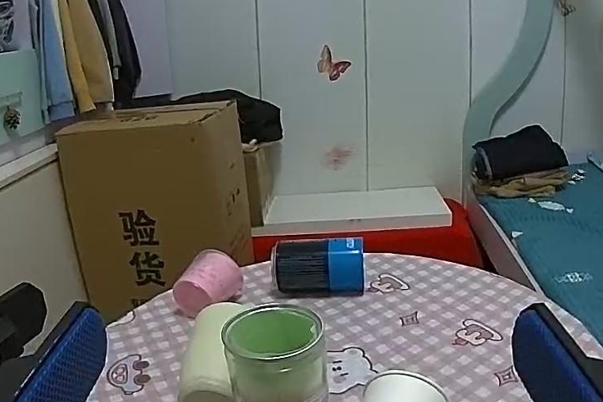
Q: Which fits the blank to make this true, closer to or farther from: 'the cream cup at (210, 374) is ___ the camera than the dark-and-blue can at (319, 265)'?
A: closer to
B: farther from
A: A
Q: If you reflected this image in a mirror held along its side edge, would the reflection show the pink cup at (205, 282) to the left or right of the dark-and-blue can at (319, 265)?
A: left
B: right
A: B
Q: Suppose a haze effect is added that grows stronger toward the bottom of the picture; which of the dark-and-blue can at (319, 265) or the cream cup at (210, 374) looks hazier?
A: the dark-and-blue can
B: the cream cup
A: B
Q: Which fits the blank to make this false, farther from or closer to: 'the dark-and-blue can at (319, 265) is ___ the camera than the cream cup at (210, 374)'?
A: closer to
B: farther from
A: A
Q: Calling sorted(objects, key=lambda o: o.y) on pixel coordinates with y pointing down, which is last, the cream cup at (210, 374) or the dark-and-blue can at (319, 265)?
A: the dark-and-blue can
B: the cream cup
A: B
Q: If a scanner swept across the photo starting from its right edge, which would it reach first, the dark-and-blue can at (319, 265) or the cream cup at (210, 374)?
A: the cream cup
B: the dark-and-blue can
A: B
